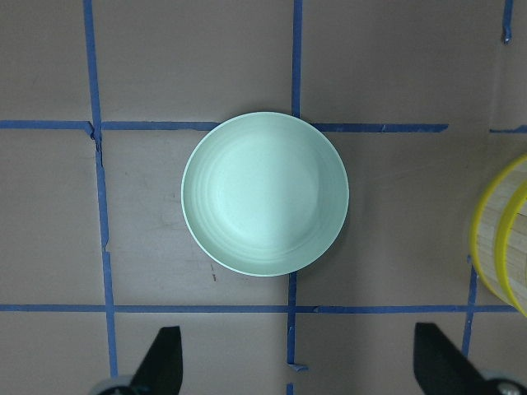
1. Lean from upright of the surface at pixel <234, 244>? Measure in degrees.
72
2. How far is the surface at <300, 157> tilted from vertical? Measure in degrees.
80
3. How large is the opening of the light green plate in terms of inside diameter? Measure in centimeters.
19.0
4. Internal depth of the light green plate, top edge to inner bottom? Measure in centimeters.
2.4
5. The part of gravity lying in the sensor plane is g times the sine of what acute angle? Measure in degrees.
11
